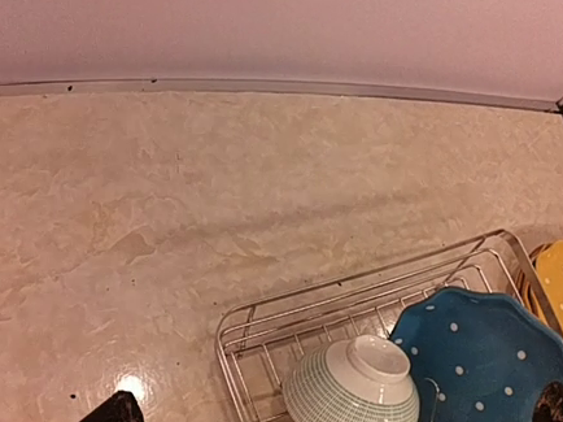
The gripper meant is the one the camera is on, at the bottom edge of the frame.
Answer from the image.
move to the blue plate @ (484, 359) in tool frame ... 11cm right, 16cm down and 16cm forward
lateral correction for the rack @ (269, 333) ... Left
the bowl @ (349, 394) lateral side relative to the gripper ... Right
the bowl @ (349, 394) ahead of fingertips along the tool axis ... 14cm
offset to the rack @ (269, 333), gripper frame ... 6cm left, 21cm down and 25cm forward
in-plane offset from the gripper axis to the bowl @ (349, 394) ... 1cm right and 17cm down
